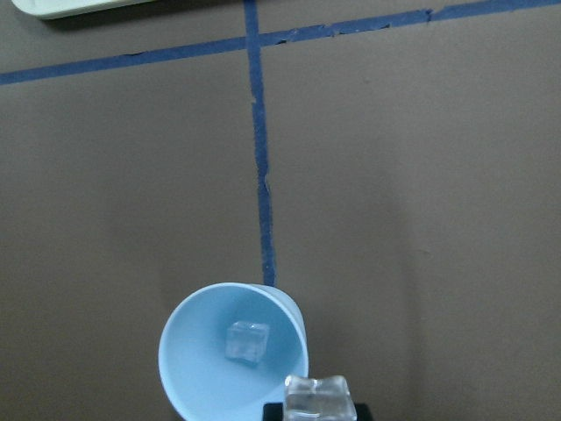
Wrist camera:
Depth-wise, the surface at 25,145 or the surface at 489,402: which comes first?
surface at 489,402
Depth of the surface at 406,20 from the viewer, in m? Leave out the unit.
0.287
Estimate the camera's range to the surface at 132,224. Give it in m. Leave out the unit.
0.305
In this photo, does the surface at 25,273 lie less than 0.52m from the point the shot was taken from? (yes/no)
Yes
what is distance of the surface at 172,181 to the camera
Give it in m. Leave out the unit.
0.303
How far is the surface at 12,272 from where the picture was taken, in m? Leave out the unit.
0.317
